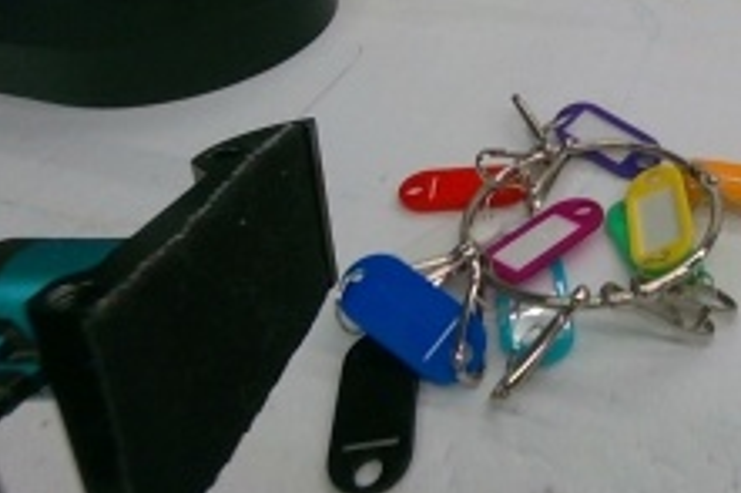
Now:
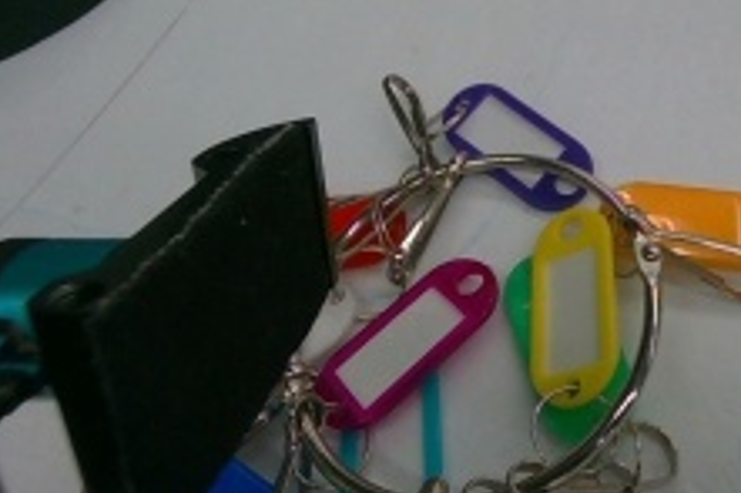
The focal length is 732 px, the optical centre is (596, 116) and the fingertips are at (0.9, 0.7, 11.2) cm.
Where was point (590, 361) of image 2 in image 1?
[674, 239]
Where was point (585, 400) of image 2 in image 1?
[671, 262]
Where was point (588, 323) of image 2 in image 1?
[670, 222]
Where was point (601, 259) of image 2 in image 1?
[677, 191]
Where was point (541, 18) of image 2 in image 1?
[617, 71]
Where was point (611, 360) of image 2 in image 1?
[689, 240]
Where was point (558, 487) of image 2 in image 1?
[659, 292]
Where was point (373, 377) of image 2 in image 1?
[519, 257]
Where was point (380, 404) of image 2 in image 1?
[526, 270]
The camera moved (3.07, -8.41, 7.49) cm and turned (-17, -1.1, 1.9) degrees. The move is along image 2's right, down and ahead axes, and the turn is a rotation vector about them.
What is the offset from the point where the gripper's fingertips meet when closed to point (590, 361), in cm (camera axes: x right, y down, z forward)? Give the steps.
Same point in image 1: (674, 239)
Lens distortion: small
With the camera's turn undone = (674, 239) rotated by (17, 1.1, -1.9) degrees = (688, 17)
Disparity in y = 17 − 361 = -344 px
Pixels from centre = 17 − 116 = -99 px
Depth = (focal length × move down − pixels from centre × move ahead) ÷ disparity = (732 × (-8.41) − (-99) × 7.49) ÷ (-344) = (-6156.12 − (-741.51)) ÷ (-344) = -5414.61 ÷ (-344) = 15.7 cm
Right of the camera = (x − centre x) × depth ÷ focal length = (590 − 596) × 15.7 ÷ 732 = -0.1 cm
Down from the camera = (y − centre y) × depth ÷ focal length = (361 − 116) × 15.7 ÷ 732 = 5.3 cm
From the fingertips = (right, down, depth) − fingertips = (-0.1, 5.3, 15.7) − (0.9, 0.7, 11.2) = (-1.0, 4.6, 4.5) cm
Between the fingers? no
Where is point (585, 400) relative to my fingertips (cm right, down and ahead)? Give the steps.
Same point in image 1: (671, 262)
Lens distortion: small
With the camera's turn undone = (671, 262) rotated by (17, 1.1, -1.9) degrees = (685, 40)
Disparity in y = 40 − 400 = -360 px
Pixels from centre = 40 − 116 = -76 px
Depth = (focal length × move down − pixels from centre × move ahead) ÷ disparity = (732 × (-8.41) − (-76) × 7.49) ÷ (-360) = (-6156.12 − (-569.24)) ÷ (-360) = -5586.88 ÷ (-360) = 15.5 cm
Right of the camera = (x − centre x) × depth ÷ focal length = (585 − 596) × 15.5 ÷ 732 = -0.2 cm
Down from the camera = (y − centre y) × depth ÷ focal length = (400 − 116) × 15.5 ÷ 732 = 6.0 cm
From the fingertips = (right, down, depth) − fingertips = (-0.2, 6.0, 15.5) − (0.9, 0.7, 11.2) = (-1.1, 5.3, 4.3) cm
Between the fingers? no
